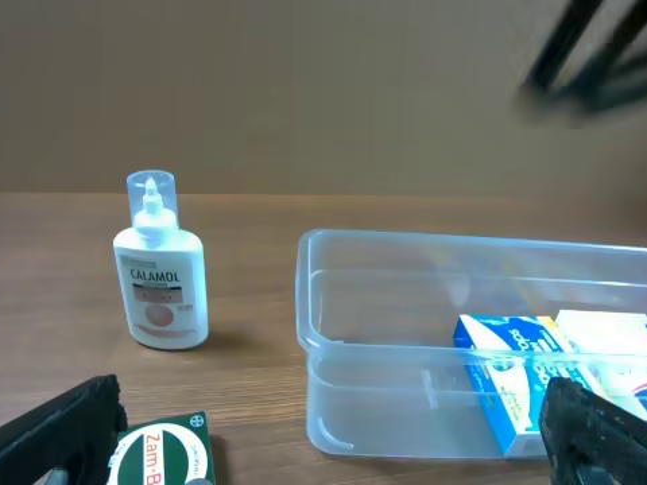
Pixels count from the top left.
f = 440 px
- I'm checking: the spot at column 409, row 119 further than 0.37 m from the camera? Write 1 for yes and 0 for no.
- 1
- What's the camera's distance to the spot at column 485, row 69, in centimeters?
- 58.5 cm
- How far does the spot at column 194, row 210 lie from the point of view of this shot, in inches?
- 22.3 in
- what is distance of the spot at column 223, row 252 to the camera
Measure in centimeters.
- 48.1 cm
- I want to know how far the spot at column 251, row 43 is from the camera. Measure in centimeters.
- 52.8 cm
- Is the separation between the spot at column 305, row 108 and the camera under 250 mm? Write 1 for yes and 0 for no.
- 0
